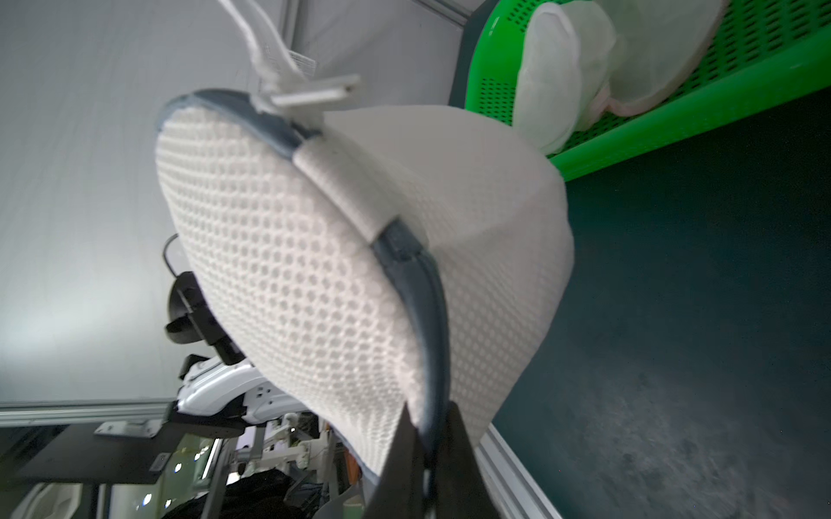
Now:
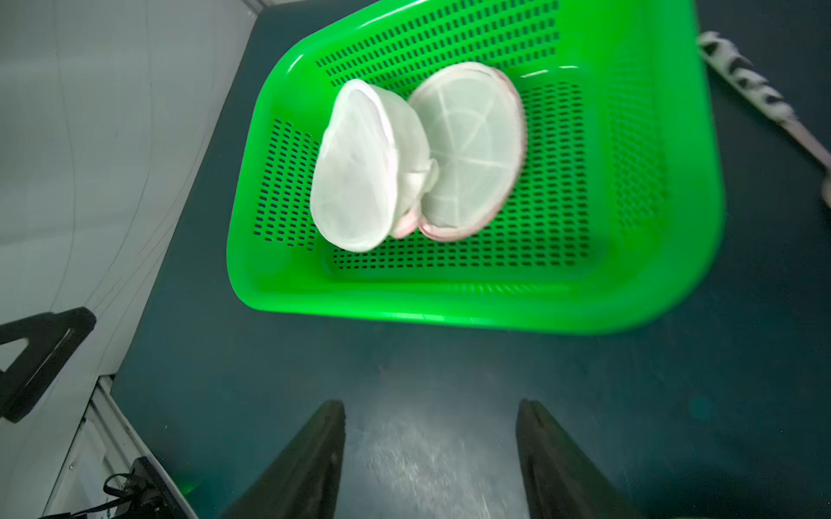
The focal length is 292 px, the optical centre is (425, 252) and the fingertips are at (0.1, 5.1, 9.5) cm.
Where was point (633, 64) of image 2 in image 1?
out of view
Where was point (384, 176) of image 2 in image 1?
[570, 72]
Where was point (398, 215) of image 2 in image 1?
[586, 100]
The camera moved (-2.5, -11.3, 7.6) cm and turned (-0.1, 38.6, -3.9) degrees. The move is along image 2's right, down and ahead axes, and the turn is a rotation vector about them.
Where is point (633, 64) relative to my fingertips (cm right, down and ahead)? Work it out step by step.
Match in image 1: out of view, so can't triangulate
Estimated depth ≈ 20.3 cm
Right of the camera ≈ 14.4 cm
Down from the camera ≈ -12.3 cm
From the fingertips = (right, down, depth) − fingertips = (14.4, -12.3, 20.3) − (0.1, 5.1, 9.5) = (14.3, -17.4, 10.8) cm
Between the fingers? no
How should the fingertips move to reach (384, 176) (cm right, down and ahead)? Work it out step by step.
Match in image 1: (570, 72)
Lens distortion: small, but non-square pixels can throw off triangulation
Estimated depth ≈ 26.9 cm
Right of the camera ≈ -3.8 cm
Down from the camera ≈ -6.5 cm
From the fingertips = (right, down, depth) − fingertips = (-3.8, -6.5, 26.9) − (0.1, 5.1, 9.5) = (-3.9, -11.6, 17.4) cm
Between the fingers? no
